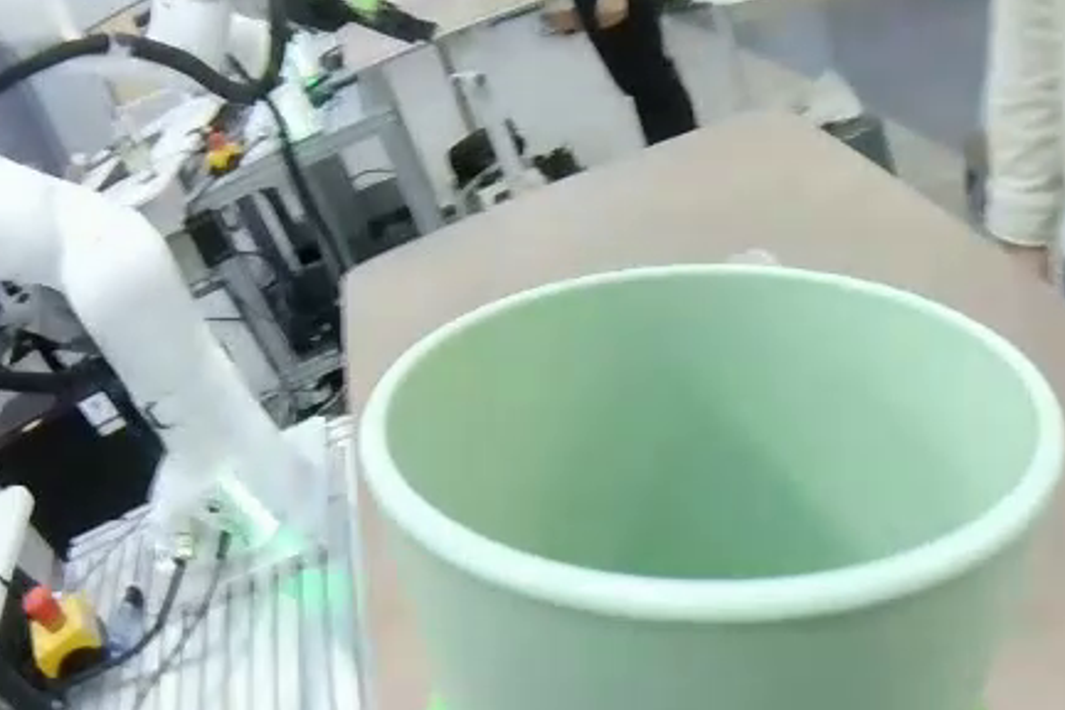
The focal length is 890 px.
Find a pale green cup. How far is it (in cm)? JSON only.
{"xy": [711, 511], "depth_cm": 14.0}
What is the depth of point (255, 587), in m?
0.87
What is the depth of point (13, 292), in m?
2.04
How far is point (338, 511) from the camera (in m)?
0.93
